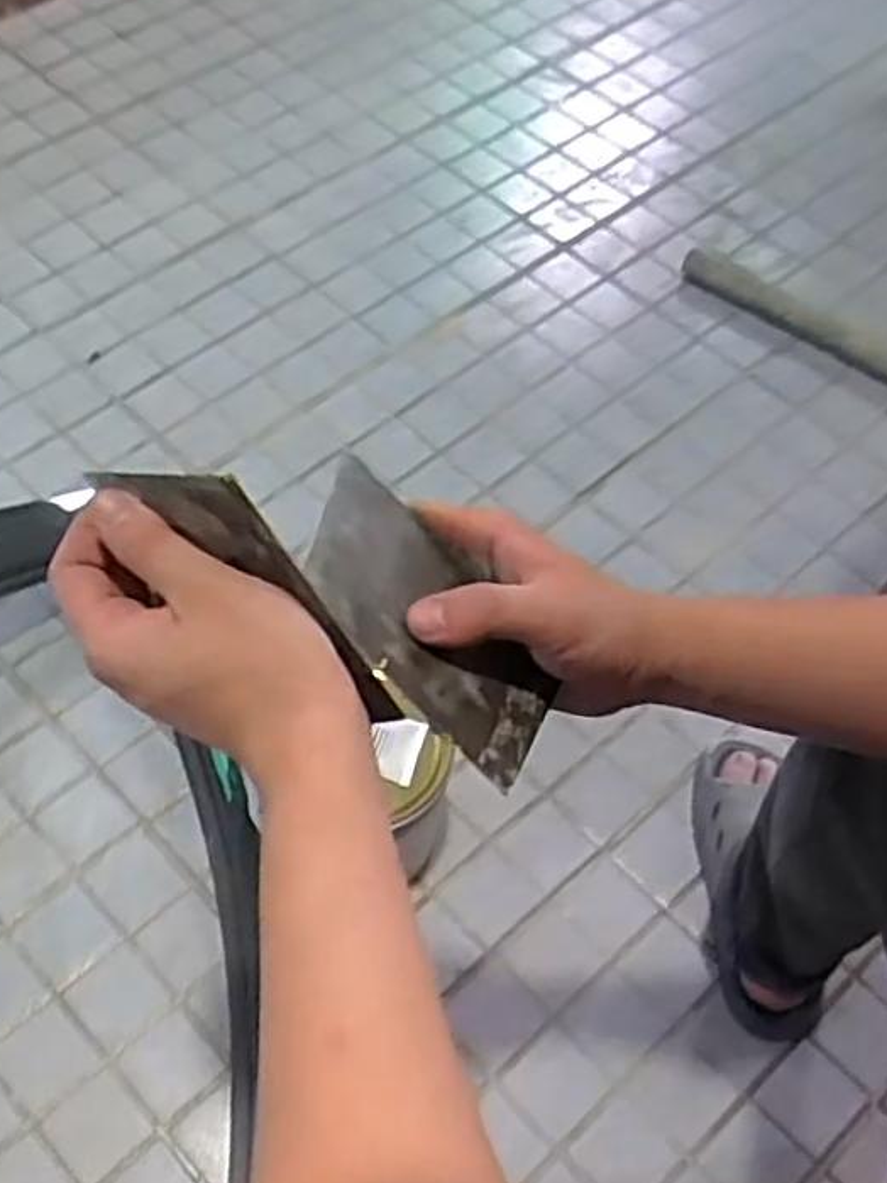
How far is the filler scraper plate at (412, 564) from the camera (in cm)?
43.6
